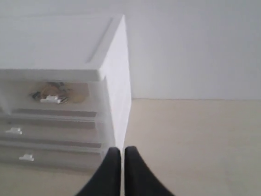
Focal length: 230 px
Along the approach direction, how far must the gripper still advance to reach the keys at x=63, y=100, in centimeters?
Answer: 25.4 cm
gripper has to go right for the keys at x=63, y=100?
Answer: nope
